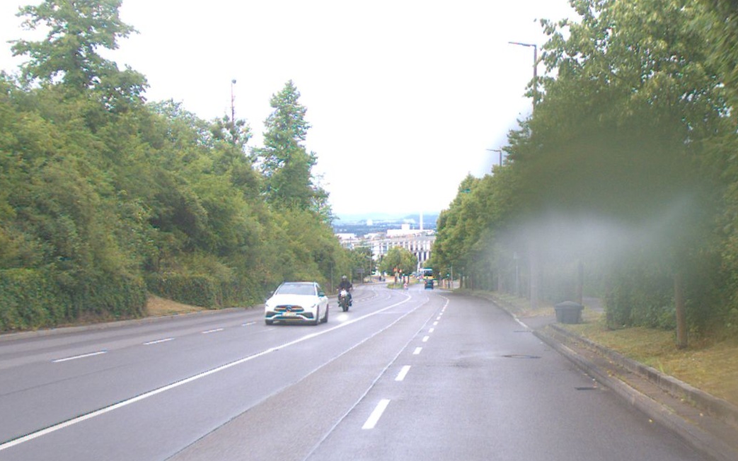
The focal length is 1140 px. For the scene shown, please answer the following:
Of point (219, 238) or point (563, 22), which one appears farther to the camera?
point (219, 238)

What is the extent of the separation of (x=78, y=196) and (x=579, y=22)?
63.5 ft

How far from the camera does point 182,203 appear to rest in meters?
53.8

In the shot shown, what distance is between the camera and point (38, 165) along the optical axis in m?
35.6

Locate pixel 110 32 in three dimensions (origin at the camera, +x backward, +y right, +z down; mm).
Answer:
(-47337, -10214, -7488)

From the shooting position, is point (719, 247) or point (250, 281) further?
point (250, 281)

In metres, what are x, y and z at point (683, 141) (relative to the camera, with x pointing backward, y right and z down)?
(-19.33, 5.41, -1.47)

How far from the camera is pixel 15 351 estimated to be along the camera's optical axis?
25.0m

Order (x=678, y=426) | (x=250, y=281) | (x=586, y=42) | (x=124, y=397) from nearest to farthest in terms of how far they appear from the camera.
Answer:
1. (x=678, y=426)
2. (x=124, y=397)
3. (x=586, y=42)
4. (x=250, y=281)

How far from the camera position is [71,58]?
47.5 m

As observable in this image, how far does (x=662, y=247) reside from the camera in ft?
58.4

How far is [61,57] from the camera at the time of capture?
152 feet

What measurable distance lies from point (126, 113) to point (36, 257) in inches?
625

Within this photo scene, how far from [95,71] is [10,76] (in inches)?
279

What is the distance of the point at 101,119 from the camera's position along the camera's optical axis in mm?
45577

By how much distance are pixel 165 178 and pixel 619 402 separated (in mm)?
40475

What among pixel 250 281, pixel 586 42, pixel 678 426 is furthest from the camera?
pixel 250 281

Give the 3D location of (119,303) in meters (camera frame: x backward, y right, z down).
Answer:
(-38.48, -8.12, 2.31)

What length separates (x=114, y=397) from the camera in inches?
617

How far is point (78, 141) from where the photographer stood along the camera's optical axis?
129ft

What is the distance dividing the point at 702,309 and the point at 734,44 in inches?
466

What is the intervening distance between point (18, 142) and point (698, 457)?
25.6m
